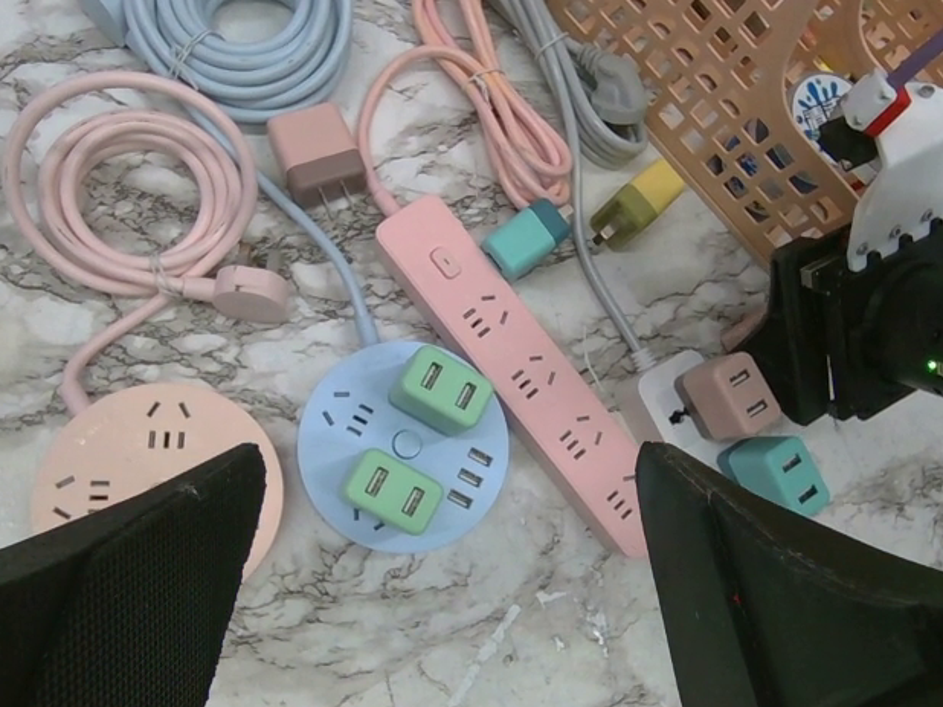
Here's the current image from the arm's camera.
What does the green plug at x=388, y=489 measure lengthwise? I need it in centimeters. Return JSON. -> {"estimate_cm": 4.0}
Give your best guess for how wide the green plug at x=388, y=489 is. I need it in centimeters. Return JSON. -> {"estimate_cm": 2.5}
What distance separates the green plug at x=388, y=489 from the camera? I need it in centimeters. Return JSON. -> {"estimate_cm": 28.5}
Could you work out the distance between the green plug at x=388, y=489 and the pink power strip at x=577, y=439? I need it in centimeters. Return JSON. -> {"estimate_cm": 12.1}
